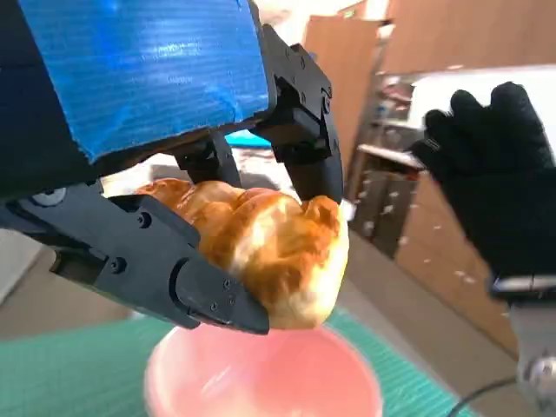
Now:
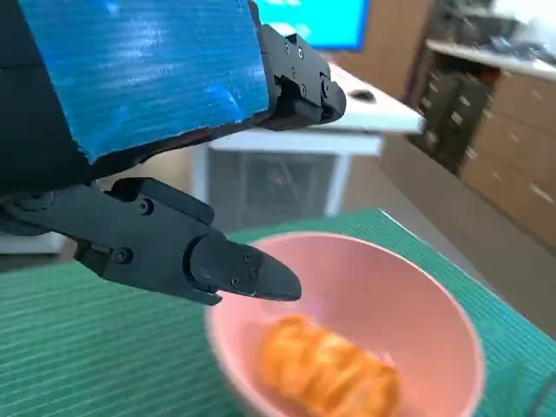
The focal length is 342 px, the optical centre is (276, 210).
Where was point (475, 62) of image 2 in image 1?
[400, 163]
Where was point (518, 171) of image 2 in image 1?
[443, 256]
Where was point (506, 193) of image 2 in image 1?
[436, 276]
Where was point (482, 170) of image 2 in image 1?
[414, 255]
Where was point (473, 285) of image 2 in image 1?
[393, 359]
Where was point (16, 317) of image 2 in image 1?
out of view
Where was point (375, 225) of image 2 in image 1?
hidden
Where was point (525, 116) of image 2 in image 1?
[443, 209]
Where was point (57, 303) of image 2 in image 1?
out of view
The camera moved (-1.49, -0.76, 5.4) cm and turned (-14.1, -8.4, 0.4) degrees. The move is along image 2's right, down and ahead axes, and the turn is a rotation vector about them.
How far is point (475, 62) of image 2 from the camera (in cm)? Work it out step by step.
Same point in image 1: (400, 163)
Lens distortion: small
Without the rotation = (400, 163) rotated by (14.1, 8.4, -0.4) degrees = (471, 64)
Shift in x = 471 − 475 = -4 px, too small to triangulate
Estimated depth ≈ 241.3 cm
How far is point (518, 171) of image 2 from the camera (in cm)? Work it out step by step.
Same point in image 1: (443, 256)
Lens distortion: small
Without the rotation = (443, 256) rotated by (14.1, 8.4, -0.4) degrees = (510, 170)
Shift in x = 510 − 518 = -8 px, too small to triangulate
Estimated depth ≈ 203.5 cm
